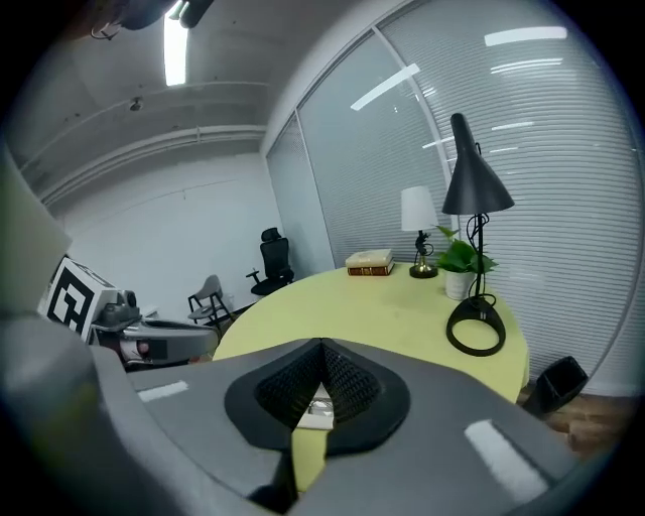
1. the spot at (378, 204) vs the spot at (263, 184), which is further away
spot at (263, 184)
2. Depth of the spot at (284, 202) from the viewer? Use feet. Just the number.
6.9
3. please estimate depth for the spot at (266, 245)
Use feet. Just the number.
7.4
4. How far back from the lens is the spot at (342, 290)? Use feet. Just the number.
2.2
